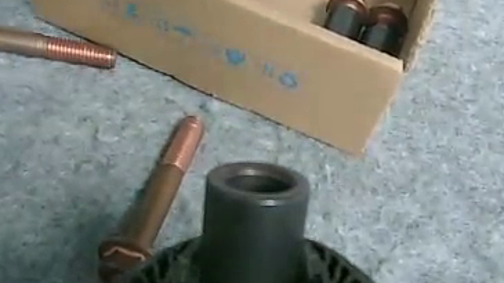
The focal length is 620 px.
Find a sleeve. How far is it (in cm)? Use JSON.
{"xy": [254, 220], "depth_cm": 11.2}
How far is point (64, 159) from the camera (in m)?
0.23
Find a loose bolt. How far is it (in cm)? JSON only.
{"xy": [149, 198], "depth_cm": 21.2}
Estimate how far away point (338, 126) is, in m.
0.24
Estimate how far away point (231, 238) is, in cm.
11.4
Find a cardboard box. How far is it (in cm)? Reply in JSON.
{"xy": [238, 61], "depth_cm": 24.0}
